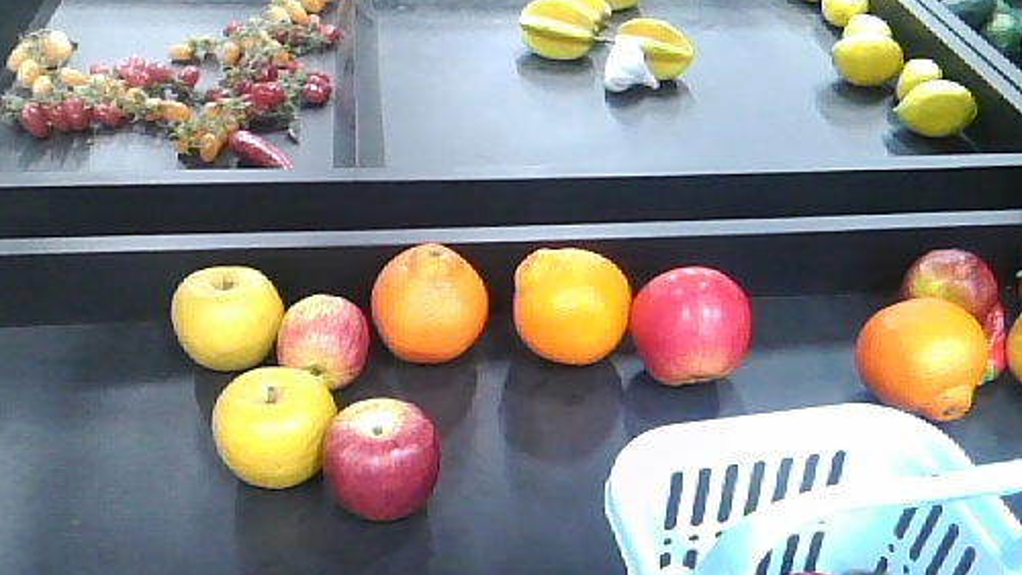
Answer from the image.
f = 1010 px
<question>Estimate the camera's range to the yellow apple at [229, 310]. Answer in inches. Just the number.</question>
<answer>29.4</answer>
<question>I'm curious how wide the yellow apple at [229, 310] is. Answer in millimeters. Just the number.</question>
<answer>78</answer>
